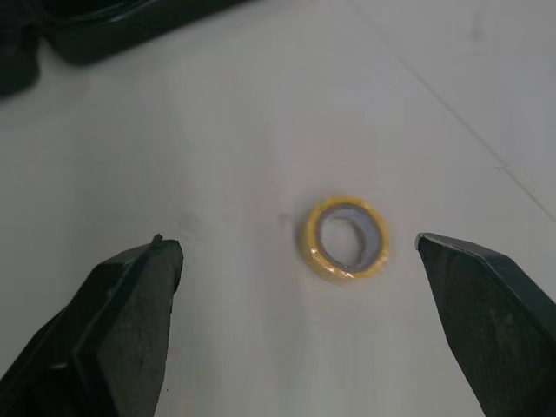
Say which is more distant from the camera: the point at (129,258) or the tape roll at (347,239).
That's the tape roll at (347,239).
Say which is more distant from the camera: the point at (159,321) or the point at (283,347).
That's the point at (283,347).
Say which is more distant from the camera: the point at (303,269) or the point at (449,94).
That's the point at (449,94).
